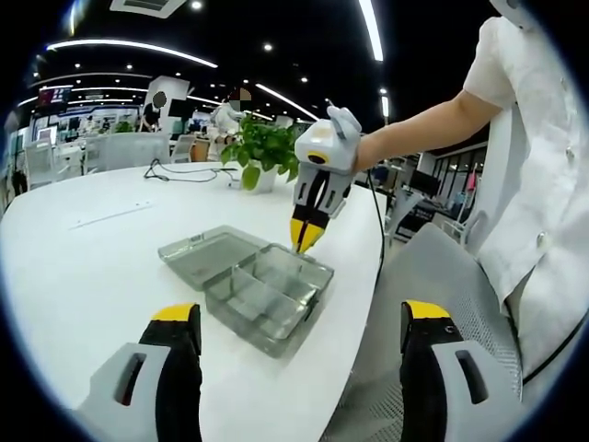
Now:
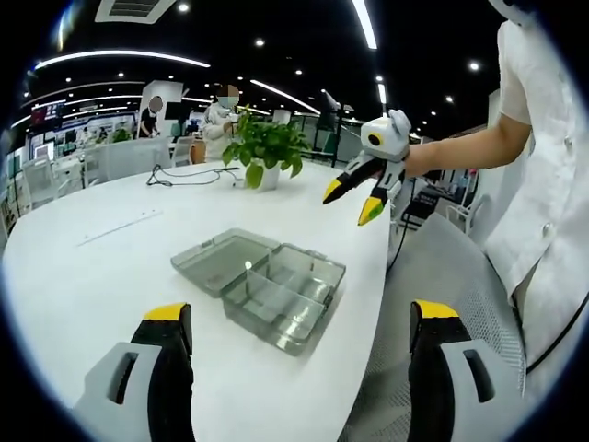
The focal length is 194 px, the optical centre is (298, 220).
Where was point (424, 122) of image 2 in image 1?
hidden
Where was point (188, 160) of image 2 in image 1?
[187, 158]
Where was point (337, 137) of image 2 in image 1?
hidden
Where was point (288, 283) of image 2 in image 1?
[273, 282]
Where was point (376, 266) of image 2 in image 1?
[366, 272]
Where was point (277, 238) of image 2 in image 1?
[267, 237]
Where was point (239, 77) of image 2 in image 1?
[245, 80]
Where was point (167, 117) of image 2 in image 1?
[170, 114]
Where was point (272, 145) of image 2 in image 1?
[271, 147]
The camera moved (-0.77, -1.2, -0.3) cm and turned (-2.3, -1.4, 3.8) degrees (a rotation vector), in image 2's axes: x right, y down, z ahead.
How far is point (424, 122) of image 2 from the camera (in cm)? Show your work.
Same point in image 1: hidden, so can't triangulate
Depth ≈ 414.8 cm
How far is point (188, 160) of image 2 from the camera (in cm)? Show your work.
Same point in image 1: (187, 158)
Lens distortion: too large to triangulate
Depth ≈ 243.6 cm
